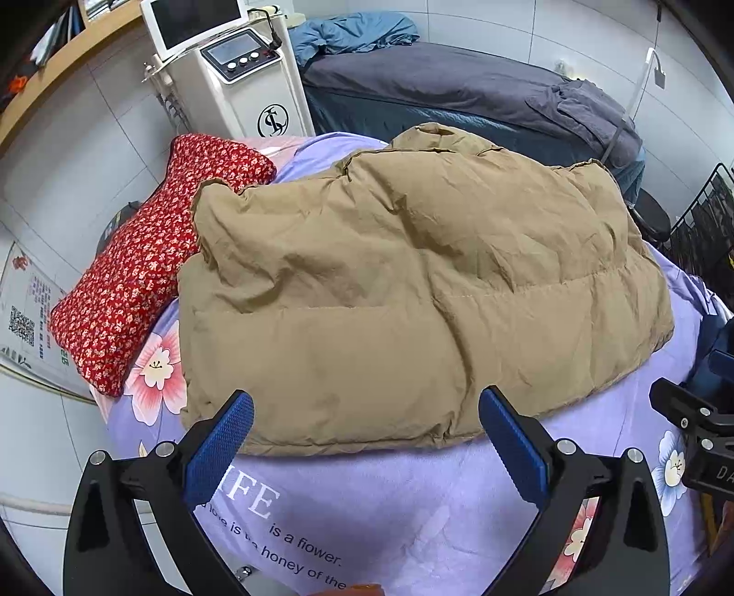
Operator: Is the tan puffer jacket at pixel column 413, row 284 out past 40 cm from the camera? (Y/N)
Robot: N
Operator: Point to a white machine, then give the depth in cm.
Robot: column 239, row 83, 56 cm
Operator: Any red floral pillow in view? (Y/N)
Robot: Y
Operator: Checking: how far is the point at column 197, row 352 from the point at column 138, row 228 (cm)? No need to be exact.
Robot: 28
